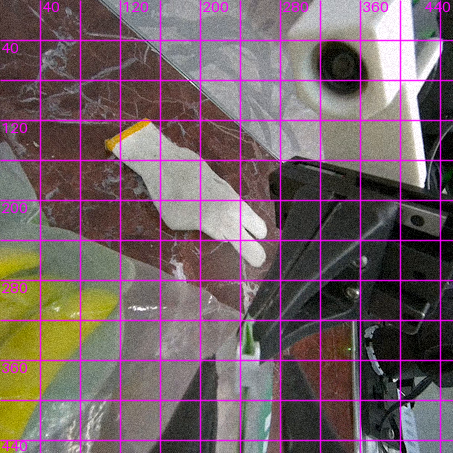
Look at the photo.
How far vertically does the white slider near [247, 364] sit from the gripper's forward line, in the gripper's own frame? 0.2 cm up
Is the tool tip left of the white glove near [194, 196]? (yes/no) no
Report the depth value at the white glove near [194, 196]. 29.1 cm
